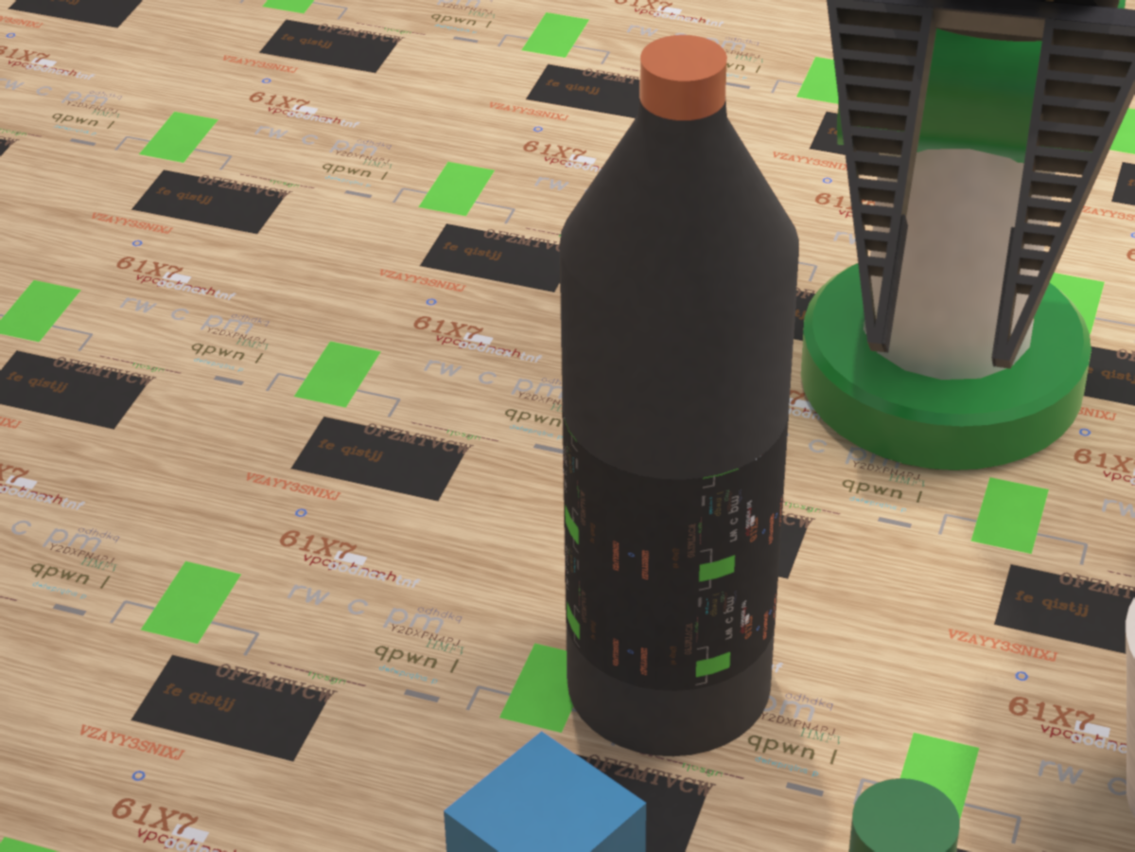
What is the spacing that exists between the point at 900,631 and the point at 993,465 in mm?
118

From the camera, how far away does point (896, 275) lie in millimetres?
706

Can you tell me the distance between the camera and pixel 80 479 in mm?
1118

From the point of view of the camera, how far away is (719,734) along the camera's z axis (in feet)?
3.216

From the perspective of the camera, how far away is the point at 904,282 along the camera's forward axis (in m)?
1.089

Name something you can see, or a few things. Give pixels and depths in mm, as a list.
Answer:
- bottle (675, 418): 862 mm

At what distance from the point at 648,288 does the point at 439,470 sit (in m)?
0.311

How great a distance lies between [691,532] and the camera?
900mm

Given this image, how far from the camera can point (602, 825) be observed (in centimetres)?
88.5

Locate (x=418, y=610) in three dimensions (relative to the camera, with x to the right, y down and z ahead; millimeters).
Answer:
(-66, 82, 1049)

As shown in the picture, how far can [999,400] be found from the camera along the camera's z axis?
1.100 m

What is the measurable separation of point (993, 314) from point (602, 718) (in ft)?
0.896

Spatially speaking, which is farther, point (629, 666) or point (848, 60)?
point (629, 666)

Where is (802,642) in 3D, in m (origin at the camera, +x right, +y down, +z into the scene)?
(0.103, 0.095, 1.032)

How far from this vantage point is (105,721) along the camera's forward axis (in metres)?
1.001

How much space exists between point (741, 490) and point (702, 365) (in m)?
0.069

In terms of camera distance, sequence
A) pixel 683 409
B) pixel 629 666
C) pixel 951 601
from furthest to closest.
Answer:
1. pixel 951 601
2. pixel 629 666
3. pixel 683 409

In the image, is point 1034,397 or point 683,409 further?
point 1034,397
